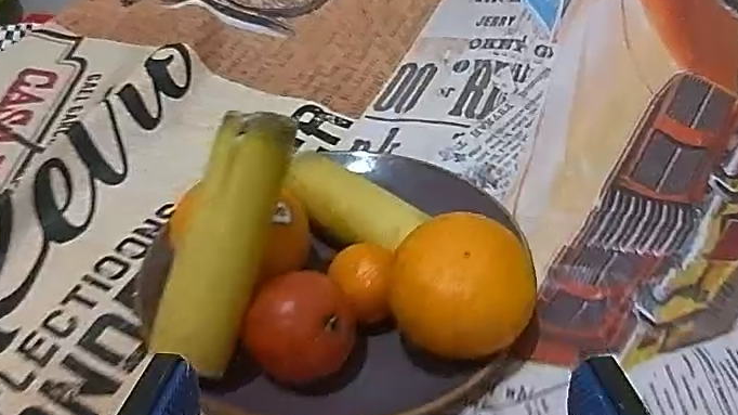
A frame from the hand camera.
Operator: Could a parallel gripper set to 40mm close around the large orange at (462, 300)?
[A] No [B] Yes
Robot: [A] No
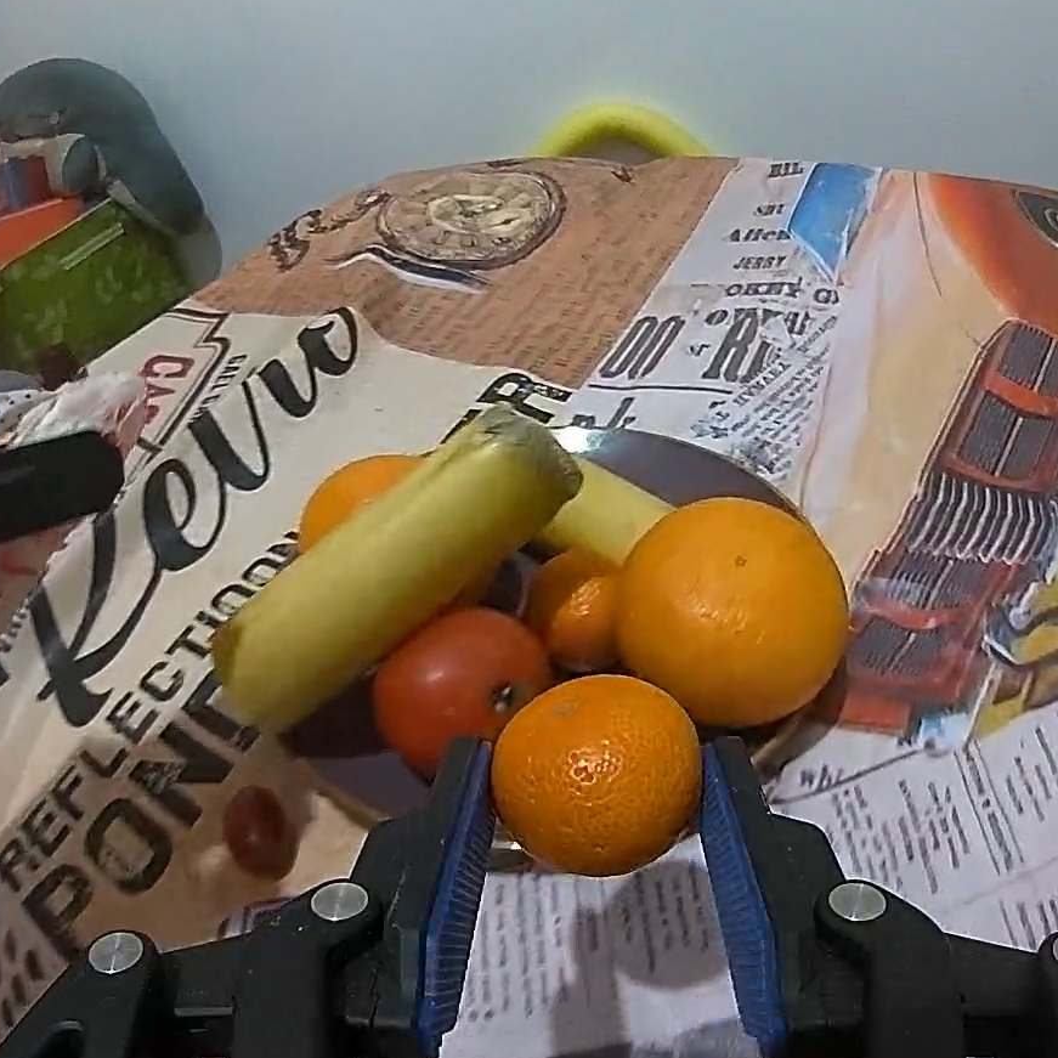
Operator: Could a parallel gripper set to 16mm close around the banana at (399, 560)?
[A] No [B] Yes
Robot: [A] No
